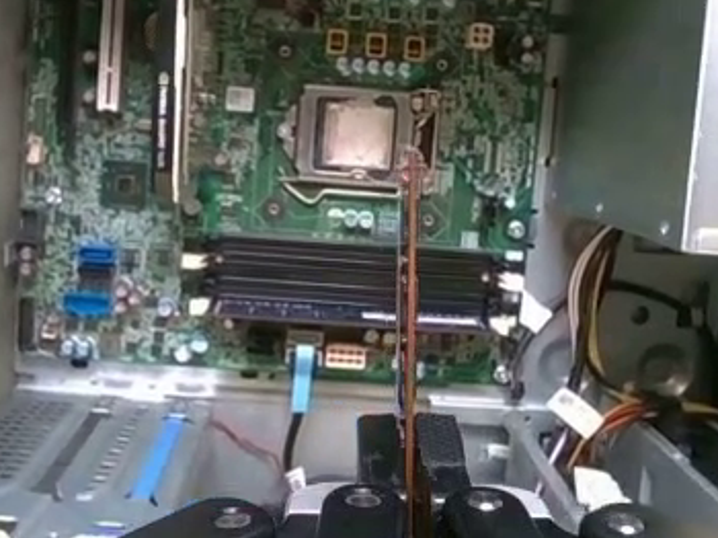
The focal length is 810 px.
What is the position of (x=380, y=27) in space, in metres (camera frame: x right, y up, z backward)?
(0.010, 0.114, -0.377)

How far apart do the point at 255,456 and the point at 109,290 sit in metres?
0.115

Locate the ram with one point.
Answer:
(407, 313)

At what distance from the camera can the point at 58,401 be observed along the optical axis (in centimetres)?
39.3

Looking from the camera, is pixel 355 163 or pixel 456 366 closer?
pixel 355 163

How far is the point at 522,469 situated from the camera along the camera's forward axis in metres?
0.387

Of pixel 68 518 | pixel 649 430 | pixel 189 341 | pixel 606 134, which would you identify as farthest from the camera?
pixel 189 341

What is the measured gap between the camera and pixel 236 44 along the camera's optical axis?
14.75 inches

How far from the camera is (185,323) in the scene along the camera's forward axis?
0.397 meters

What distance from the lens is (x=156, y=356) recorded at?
399 millimetres

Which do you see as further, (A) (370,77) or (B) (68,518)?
(A) (370,77)

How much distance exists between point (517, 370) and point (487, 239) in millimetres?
70

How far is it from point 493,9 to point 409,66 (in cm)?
4.9

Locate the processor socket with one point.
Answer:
[355, 130]

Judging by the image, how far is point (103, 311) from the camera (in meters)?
0.388

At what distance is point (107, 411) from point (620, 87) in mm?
270

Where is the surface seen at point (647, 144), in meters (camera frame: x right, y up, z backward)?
(0.102, 0.044, -0.286)

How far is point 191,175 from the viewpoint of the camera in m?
0.361

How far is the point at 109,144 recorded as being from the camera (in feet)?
1.243
